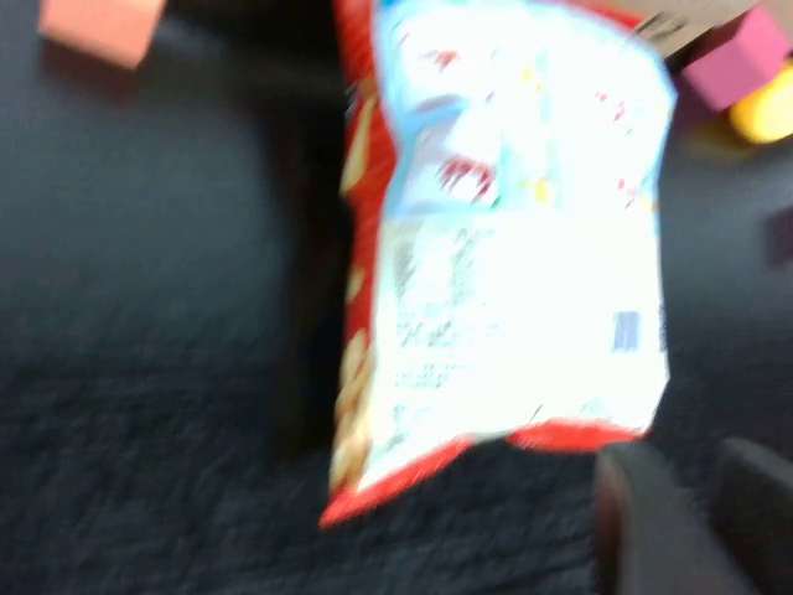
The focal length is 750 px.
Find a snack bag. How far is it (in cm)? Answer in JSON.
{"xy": [511, 118], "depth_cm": 26.3}
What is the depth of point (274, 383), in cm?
28.6
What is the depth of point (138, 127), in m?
0.289
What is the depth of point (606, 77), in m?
0.293
